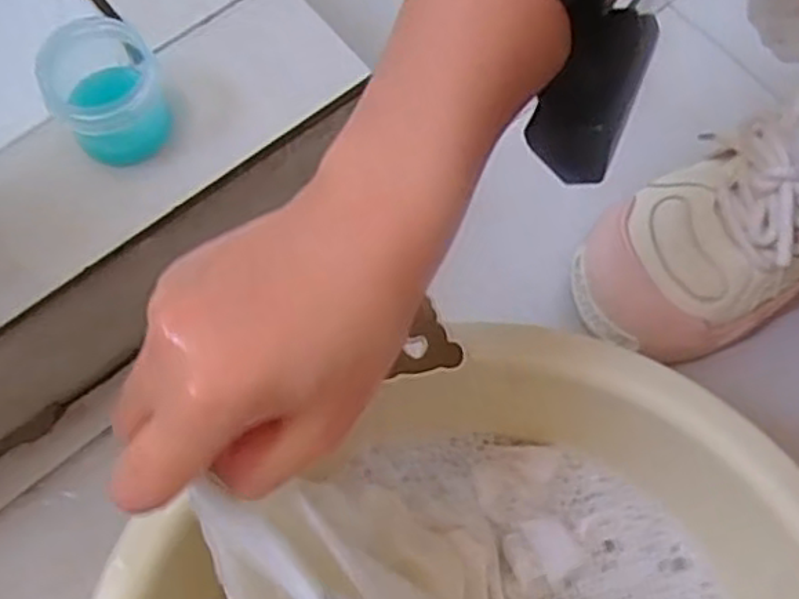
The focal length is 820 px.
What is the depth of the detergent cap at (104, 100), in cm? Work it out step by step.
Edge pixels: (59, 28), (155, 157)
Physical size ≈ 7.9 cm
Size in the image = √((155 - 59)² + (157 - 28)²) = 161 px
Depth = focal length · physical size / size in the image = 820 · 7.9 / 161 = 40.2 cm
